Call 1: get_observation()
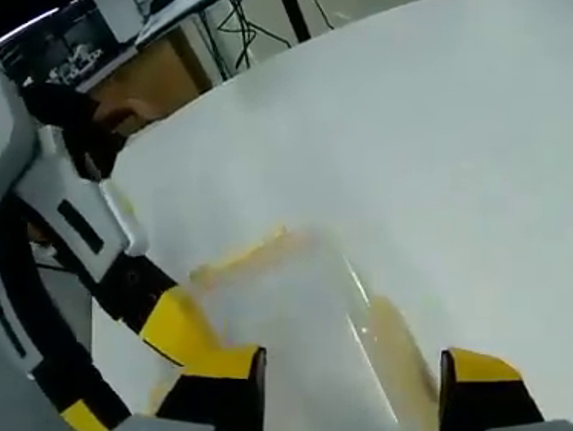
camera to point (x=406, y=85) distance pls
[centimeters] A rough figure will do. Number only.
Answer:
32
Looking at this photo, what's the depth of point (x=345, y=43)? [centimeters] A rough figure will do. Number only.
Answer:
44
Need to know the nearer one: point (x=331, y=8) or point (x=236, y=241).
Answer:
point (x=236, y=241)
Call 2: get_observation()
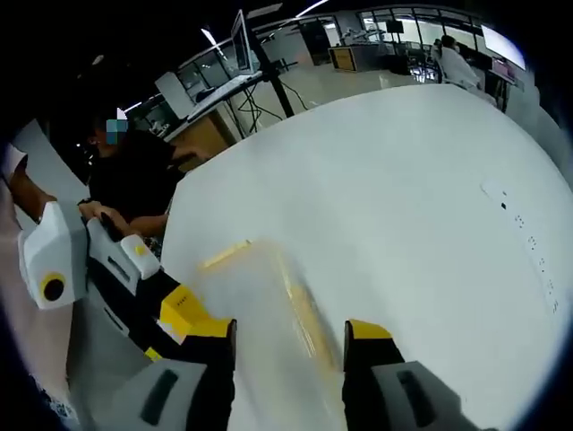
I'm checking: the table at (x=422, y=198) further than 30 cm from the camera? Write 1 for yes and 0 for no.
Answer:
0
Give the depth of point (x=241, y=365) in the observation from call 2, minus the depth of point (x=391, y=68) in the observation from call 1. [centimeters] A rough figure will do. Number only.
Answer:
-18
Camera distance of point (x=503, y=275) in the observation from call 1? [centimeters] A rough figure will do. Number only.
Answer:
17
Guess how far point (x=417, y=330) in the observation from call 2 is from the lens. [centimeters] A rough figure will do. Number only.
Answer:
13
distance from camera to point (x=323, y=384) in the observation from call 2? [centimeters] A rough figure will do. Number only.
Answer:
13
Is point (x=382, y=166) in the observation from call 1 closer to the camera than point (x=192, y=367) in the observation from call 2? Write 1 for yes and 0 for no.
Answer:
0
